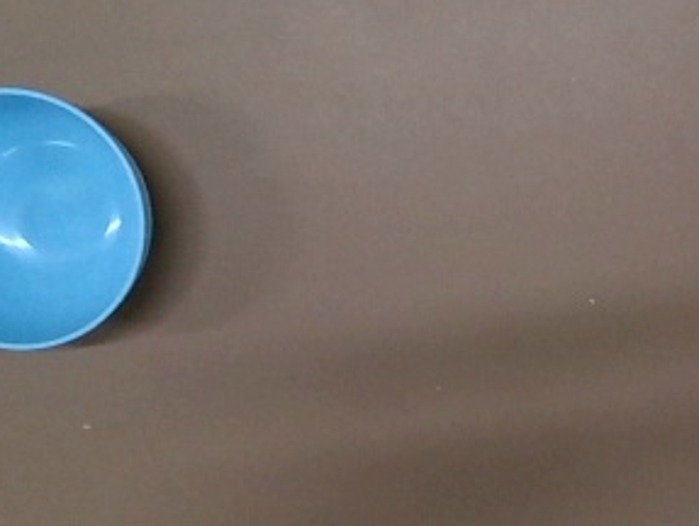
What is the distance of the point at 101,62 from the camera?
55.3 cm

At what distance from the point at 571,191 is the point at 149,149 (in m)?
0.237

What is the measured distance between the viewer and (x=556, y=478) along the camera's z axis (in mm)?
541

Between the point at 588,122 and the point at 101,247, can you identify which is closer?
the point at 588,122

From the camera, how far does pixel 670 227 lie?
0.513 metres

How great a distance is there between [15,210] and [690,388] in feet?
1.280

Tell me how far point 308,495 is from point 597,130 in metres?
0.270

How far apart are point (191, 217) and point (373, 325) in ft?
0.390

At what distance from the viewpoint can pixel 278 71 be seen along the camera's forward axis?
0.538 metres

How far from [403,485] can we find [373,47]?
0.827 feet

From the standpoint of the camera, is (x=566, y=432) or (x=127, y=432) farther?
(x=127, y=432)

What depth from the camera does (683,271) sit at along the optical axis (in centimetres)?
51.5

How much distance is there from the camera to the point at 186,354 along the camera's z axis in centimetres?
56.6

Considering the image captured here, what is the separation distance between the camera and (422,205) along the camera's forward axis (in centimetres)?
53.4

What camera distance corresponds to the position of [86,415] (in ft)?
1.903

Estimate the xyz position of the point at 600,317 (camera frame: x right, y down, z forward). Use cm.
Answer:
(14.4, 3.1, 52.6)

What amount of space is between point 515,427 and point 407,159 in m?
0.166

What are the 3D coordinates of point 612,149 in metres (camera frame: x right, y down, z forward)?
(0.147, -0.064, 0.513)

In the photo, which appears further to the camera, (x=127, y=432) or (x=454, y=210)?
(x=127, y=432)

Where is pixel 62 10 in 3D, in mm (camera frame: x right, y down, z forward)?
(-154, -139, 553)

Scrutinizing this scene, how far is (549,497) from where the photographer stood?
543mm
